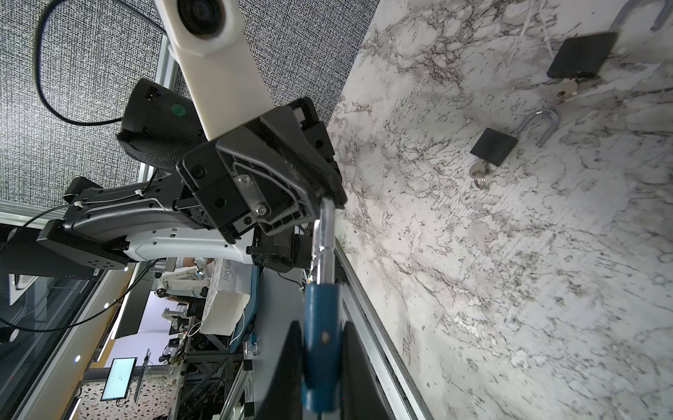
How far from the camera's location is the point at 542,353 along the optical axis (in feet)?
0.586

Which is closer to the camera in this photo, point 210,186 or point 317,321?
point 317,321

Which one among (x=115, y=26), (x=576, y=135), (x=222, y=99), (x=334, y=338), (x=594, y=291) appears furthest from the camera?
(x=115, y=26)

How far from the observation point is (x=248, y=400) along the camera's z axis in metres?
0.664

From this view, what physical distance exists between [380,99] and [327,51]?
0.919 feet

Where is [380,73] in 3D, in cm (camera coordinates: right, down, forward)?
(10.9, -24.2, 47.4)

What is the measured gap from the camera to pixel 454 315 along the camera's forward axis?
240 mm

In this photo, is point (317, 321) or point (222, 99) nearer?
point (317, 321)

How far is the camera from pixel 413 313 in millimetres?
281

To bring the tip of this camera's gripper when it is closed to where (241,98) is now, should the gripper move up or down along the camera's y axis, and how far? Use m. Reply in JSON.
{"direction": "up", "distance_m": 0.110}

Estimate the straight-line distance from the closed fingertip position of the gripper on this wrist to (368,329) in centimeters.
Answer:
27.9

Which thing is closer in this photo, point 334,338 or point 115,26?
point 334,338

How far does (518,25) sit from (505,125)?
0.353 feet

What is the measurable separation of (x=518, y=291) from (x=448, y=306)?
0.068 metres

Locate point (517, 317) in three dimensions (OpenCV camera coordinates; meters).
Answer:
(0.160, 0.091, 0.196)

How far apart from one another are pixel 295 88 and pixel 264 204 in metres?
0.576

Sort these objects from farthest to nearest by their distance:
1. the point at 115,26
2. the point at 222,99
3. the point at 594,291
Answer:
the point at 115,26, the point at 594,291, the point at 222,99

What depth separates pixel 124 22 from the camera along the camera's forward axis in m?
0.484

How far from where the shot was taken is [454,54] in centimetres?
32.1

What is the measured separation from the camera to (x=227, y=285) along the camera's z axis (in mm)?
786

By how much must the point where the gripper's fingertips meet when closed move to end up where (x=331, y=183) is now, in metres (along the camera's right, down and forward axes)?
(0.003, -0.058, 0.004)

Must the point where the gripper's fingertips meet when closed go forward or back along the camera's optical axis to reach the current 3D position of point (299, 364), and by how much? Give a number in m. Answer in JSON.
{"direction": "back", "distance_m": 0.026}

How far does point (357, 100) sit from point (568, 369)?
0.495 m

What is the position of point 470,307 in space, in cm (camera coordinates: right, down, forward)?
(14.0, 9.7, 22.8)

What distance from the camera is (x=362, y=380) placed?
62mm

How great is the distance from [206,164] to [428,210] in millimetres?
257

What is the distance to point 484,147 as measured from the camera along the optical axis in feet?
0.795
